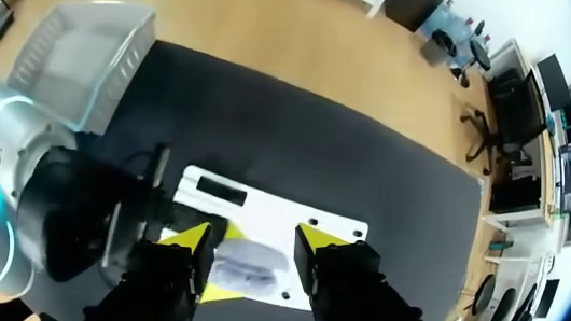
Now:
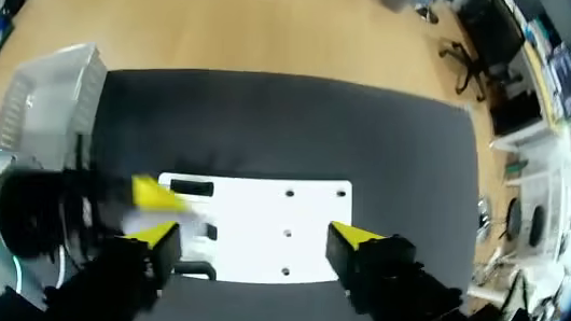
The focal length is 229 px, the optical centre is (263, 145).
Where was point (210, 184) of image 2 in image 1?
[242, 193]
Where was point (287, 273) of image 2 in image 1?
[286, 297]
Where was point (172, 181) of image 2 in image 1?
[202, 178]
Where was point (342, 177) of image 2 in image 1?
[361, 217]
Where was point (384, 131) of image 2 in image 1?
[407, 184]
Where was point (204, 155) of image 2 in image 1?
[239, 160]
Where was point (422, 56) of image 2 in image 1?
[444, 116]
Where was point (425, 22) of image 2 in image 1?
[455, 82]
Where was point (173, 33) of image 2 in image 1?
[217, 22]
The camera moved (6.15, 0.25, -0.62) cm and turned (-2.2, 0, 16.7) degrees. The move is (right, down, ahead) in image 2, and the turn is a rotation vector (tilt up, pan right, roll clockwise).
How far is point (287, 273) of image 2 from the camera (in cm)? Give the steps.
Same point in image 1: (286, 297)
Lens distortion: too large to triangulate
Estimated depth ≈ 30.2 cm
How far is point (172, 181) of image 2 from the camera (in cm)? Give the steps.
Same point in image 1: (202, 178)
Lens distortion: too large to triangulate
Estimated depth ≈ 30.2 cm
